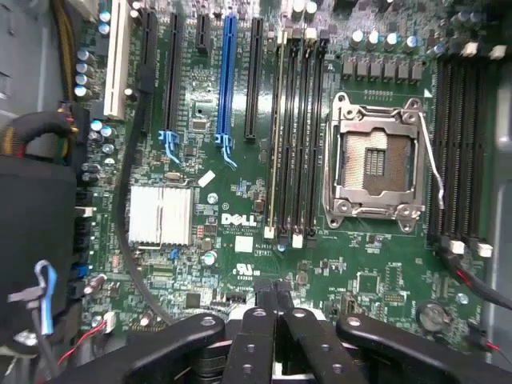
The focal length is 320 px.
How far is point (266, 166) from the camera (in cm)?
24.0
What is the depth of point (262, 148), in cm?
23.9
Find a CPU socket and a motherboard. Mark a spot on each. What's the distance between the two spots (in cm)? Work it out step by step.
CPU socket: pixel (374, 150), depth ≈ 23.7 cm
Motherboard: pixel (315, 143), depth ≈ 23.6 cm
Difference in the image plane ≈ 4.5 cm
Depth difference = 23.7 - 23.6 = 0.1 cm
Total distance = sqrt(difference in the image plane^2 + depth difference^2) = sqrt(4.5^2 + 0.1^2) = 4.5 cm
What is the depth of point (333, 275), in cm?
23.9
